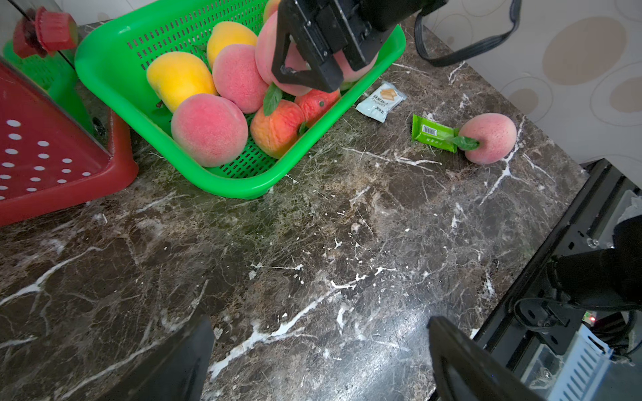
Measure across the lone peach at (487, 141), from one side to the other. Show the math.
True span ~ 7.5 cm
Opposite edges: (469, 120), (502, 157)
Span in the image = sqrt((502 - 469)**2 + (157 - 120)**2) = 50 px
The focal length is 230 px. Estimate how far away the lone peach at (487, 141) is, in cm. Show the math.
Depth = focal length * true span / span in the image = 230 * 7.5 / 50 = 34.5 cm
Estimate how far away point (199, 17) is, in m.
0.313
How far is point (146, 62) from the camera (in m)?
0.292
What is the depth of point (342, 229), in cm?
31.1
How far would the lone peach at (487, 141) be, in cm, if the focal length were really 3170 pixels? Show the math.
Depth = focal length * true span / span in the image = 3170 * 7.5 / 50 = 475.5 cm
